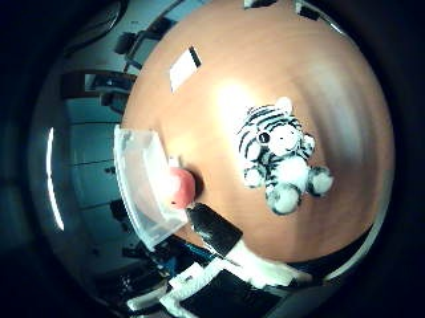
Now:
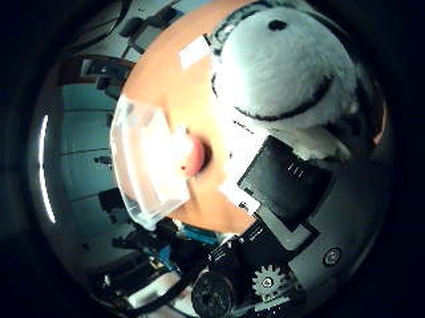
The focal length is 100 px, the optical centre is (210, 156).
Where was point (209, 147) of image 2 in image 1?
[200, 179]
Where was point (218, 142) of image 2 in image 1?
[209, 175]
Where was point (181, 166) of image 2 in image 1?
[171, 201]
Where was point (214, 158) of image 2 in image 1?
[206, 189]
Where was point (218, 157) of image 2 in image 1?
[209, 188]
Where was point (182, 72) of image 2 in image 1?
[173, 93]
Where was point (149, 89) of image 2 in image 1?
[147, 109]
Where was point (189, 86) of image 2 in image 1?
[179, 111]
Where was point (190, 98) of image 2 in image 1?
[181, 124]
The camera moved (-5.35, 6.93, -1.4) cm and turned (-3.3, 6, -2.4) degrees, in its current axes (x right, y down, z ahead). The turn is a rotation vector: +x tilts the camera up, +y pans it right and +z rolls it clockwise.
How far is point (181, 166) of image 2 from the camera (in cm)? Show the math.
Match in image 1: (171, 201)
Lens distortion: too large to triangulate
Depth ≈ 23.2 cm
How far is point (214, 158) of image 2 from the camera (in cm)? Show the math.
Match in image 1: (206, 189)
Lens distortion: small
Without the rotation = (206, 189) rotated by (3.3, -6, 2.4) degrees = (194, 183)
Shift in y = 183 - 158 = 25 px
Pixels from centre = 183 - 156 = 27 px
Depth = (focal length × move down - pixels from centre × move ahead) / shift = (100 × 6.93 - 27 × (-1.4)) / 25 = (693 - (-37.8)) / 25 = 730.8 / 25 = 29.2 cm
